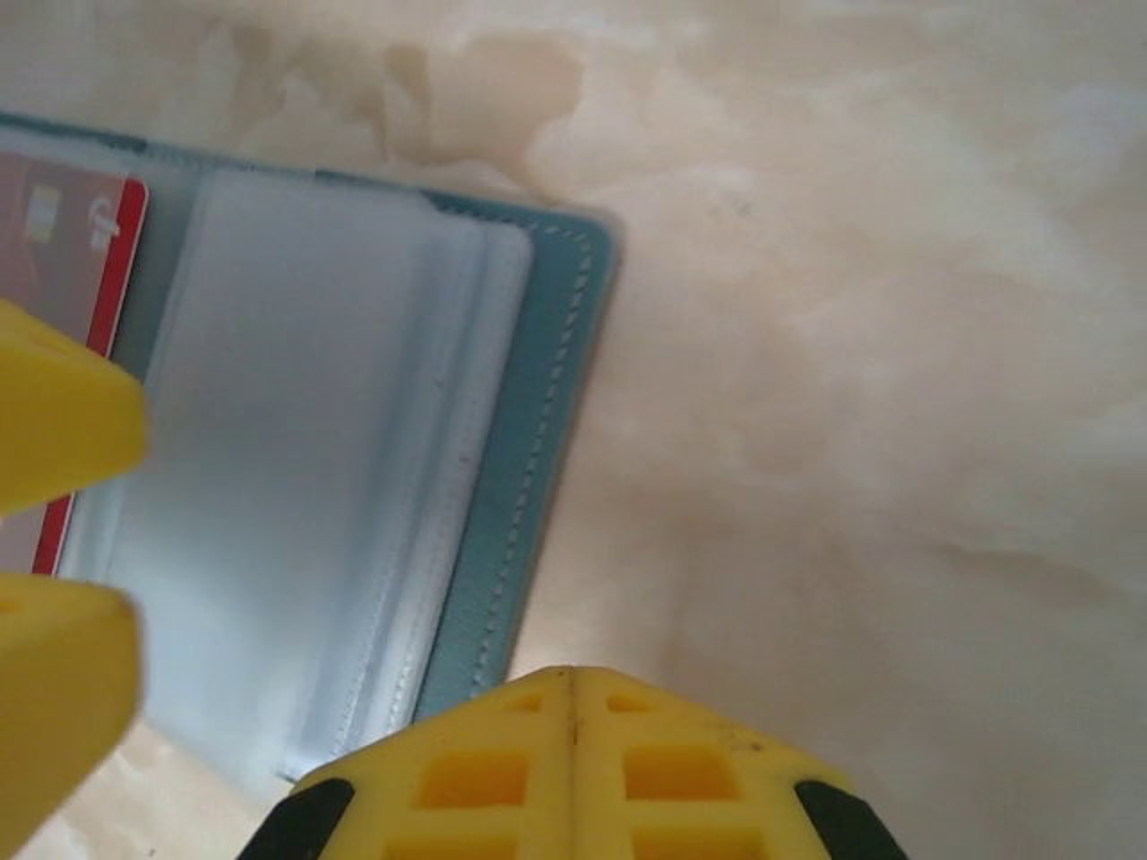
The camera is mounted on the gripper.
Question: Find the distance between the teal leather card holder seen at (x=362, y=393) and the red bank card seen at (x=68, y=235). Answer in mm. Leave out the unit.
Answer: 73

